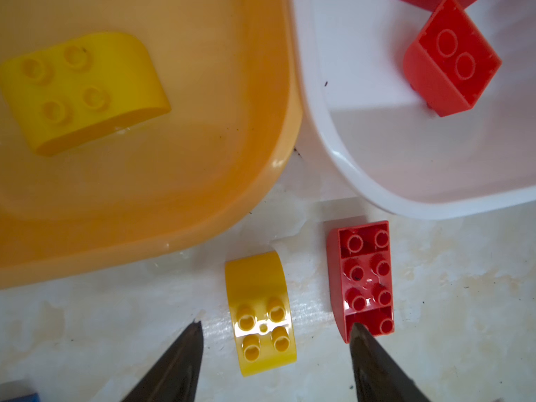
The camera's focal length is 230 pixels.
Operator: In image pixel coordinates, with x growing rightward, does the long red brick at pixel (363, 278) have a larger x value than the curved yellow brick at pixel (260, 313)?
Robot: yes
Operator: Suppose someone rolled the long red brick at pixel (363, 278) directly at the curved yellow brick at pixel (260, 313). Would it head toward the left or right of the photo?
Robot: left
